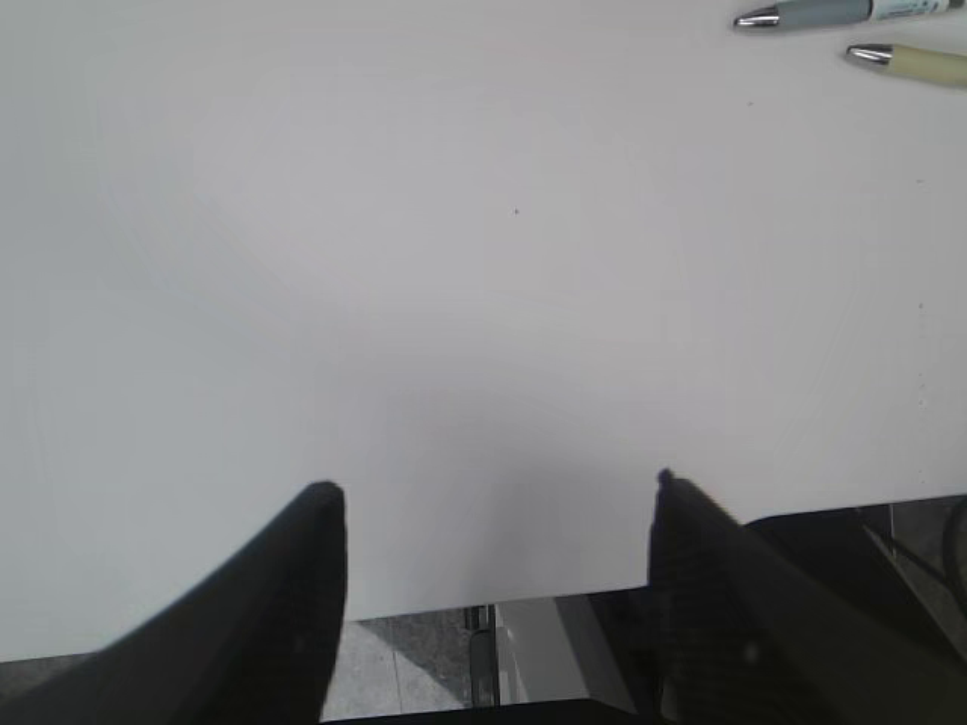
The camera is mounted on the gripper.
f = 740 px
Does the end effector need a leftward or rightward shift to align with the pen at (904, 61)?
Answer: right
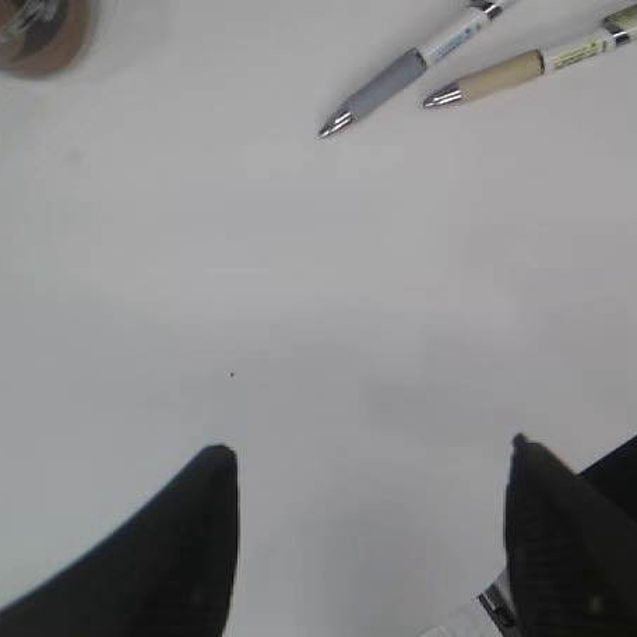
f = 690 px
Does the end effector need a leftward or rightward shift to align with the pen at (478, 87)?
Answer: right
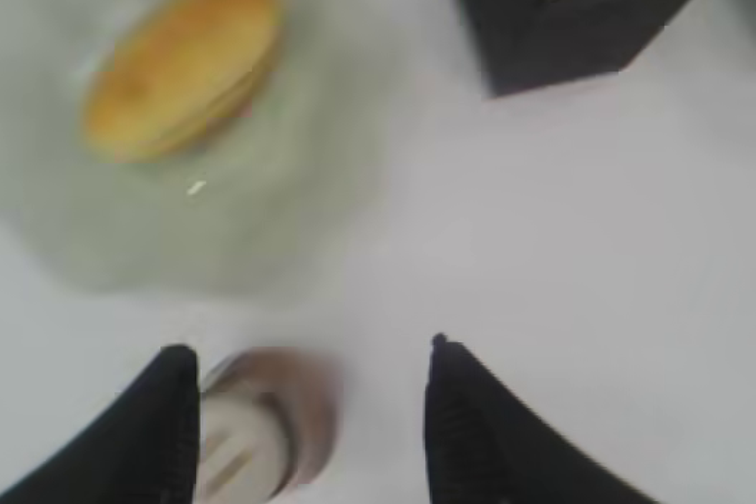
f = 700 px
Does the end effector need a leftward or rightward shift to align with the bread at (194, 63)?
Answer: left
